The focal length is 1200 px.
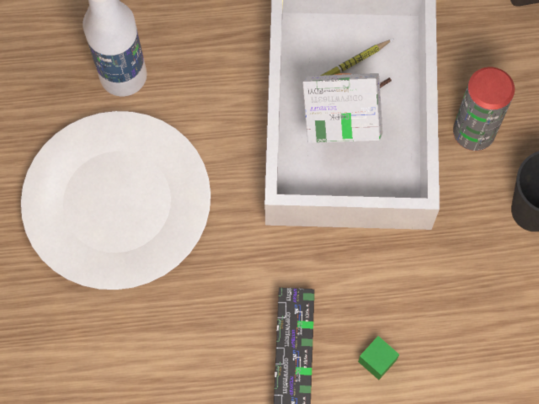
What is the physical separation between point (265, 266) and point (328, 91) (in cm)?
22.3

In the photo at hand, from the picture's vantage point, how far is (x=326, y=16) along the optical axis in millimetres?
1540

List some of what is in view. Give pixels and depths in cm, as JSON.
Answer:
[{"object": "can", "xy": [483, 108], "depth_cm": 135.9}, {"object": "plate", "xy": [115, 200], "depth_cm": 145.7}]

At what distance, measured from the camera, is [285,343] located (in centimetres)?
136.2

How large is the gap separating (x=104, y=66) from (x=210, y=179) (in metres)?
0.188

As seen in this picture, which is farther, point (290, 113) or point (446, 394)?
point (290, 113)

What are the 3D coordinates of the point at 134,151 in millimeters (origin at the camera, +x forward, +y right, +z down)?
(1478, -166, -63)

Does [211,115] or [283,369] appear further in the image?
[211,115]

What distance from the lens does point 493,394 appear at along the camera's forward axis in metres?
1.380

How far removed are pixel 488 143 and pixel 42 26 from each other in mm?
584

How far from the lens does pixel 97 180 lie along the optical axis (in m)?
1.466

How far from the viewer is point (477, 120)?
4.577 feet

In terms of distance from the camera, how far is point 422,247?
4.722ft

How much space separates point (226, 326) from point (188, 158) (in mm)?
213

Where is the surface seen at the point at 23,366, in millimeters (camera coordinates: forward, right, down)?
(1394, -286, 191)

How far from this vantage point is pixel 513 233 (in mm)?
1445

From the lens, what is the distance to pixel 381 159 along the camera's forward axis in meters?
1.474
